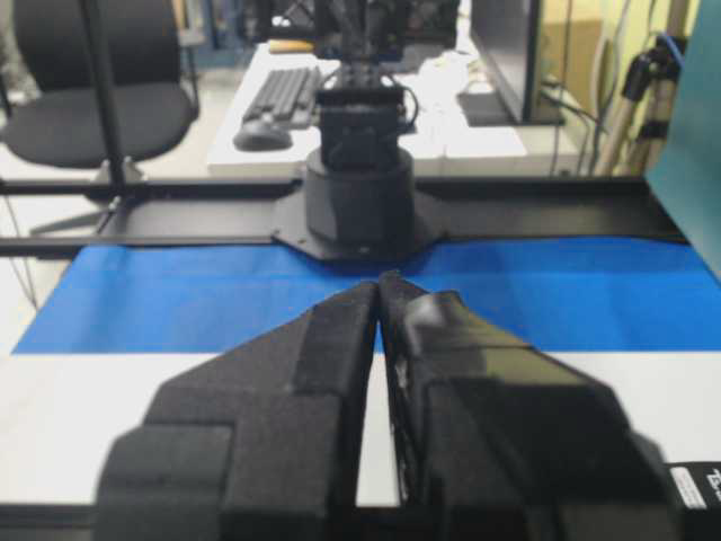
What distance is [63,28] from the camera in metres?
2.098

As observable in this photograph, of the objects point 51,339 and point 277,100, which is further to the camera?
point 277,100

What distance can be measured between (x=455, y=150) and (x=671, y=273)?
24.60 inches

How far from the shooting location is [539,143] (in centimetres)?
134.8

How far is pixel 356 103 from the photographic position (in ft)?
2.284

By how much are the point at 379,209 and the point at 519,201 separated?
9.34 inches

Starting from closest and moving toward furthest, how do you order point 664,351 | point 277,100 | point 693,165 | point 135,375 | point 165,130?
point 135,375 < point 664,351 < point 693,165 < point 277,100 < point 165,130

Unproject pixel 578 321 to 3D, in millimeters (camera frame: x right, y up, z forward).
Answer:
(206, -38, 677)

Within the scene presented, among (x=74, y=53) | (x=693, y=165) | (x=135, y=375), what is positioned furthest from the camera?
(x=74, y=53)

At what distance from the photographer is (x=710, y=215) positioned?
30.27 inches

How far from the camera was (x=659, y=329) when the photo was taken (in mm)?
667

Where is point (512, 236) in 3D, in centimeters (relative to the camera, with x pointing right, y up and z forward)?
(17.4, 5.0, 81.7)

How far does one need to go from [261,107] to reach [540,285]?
86.6 centimetres

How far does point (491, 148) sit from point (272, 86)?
0.515 metres

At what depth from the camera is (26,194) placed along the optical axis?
943 millimetres

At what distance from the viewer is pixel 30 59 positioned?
2117mm

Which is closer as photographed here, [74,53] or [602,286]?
[602,286]

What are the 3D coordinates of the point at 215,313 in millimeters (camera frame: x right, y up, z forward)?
(-132, -31, 688)

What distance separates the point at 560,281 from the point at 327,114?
28.5 centimetres

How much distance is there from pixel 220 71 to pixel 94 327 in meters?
3.578

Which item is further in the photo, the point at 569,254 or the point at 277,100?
the point at 277,100

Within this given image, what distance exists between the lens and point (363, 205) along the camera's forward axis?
745 mm

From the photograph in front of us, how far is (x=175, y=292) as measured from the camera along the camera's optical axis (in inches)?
28.39
